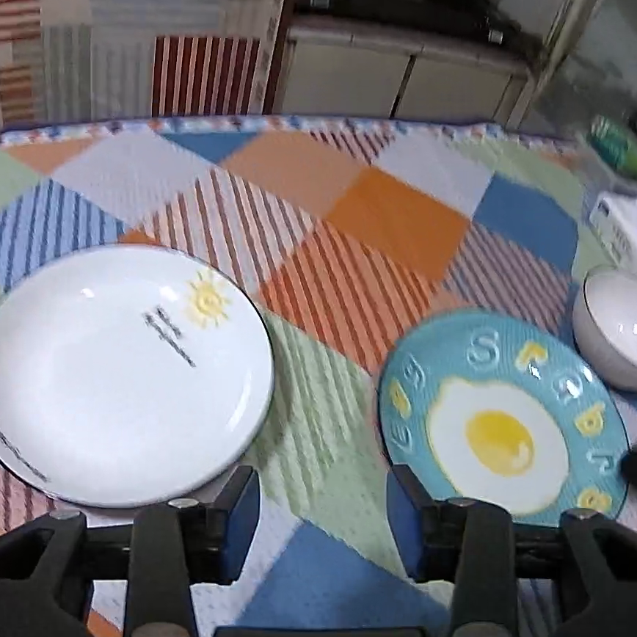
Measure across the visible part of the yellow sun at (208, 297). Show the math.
Actual span ≈ 3.9 cm
Opposite edges: (207, 325), (209, 272)
Span in the image = √((209 - 207)² + (325 - 272)²) = 53 px
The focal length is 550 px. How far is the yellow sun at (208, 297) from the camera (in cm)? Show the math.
Distance from the camera = focal length × actual span / span in the image = 550 × 3.9 / 53 = 40.5 cm
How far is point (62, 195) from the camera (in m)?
0.46
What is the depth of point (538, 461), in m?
0.36
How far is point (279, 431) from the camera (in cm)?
36.2
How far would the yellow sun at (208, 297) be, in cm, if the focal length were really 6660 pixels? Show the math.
Distance from the camera = focal length × actual span / span in the image = 6660 × 3.9 / 53 = 490.1 cm
